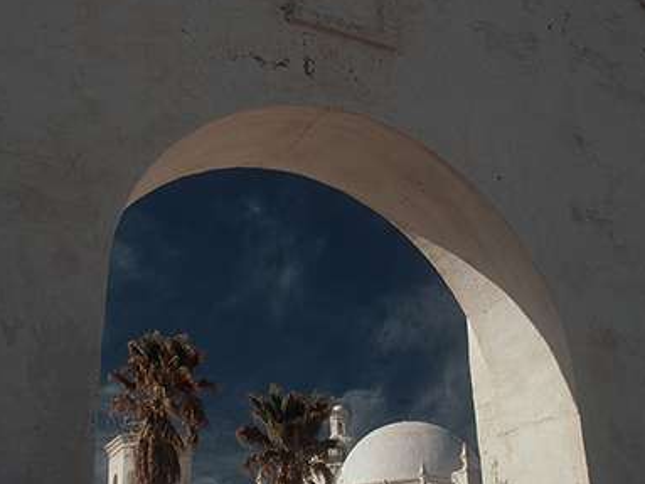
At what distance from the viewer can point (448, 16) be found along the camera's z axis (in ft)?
29.8

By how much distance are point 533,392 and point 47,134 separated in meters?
4.33

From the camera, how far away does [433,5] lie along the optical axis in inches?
356

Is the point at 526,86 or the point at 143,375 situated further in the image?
the point at 143,375

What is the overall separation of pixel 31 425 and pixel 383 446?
41.8m

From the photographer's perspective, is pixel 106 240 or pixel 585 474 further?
pixel 585 474

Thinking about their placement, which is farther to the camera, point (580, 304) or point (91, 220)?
point (580, 304)

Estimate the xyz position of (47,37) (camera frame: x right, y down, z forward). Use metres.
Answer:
(-1.82, -1.35, 6.90)

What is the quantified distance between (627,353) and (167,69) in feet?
13.8

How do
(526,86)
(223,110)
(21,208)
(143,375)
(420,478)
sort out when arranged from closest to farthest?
1. (21,208)
2. (223,110)
3. (526,86)
4. (143,375)
5. (420,478)

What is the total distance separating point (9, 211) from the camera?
6.19 metres

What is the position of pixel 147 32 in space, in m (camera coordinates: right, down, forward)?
(-1.23, -1.47, 7.33)

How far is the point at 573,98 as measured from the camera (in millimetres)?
9454

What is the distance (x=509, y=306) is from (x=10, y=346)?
14.4 feet

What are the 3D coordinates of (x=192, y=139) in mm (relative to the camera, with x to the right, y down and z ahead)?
(-915, -726, 7394)

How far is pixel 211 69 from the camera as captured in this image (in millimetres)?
7492

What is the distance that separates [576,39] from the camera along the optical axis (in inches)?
389

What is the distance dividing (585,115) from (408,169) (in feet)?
6.27

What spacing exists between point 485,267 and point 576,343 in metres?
1.03

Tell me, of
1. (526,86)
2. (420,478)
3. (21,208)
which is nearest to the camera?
(21,208)

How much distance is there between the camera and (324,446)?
25157 mm

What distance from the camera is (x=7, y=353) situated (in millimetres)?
5825

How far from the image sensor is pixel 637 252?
8977 millimetres
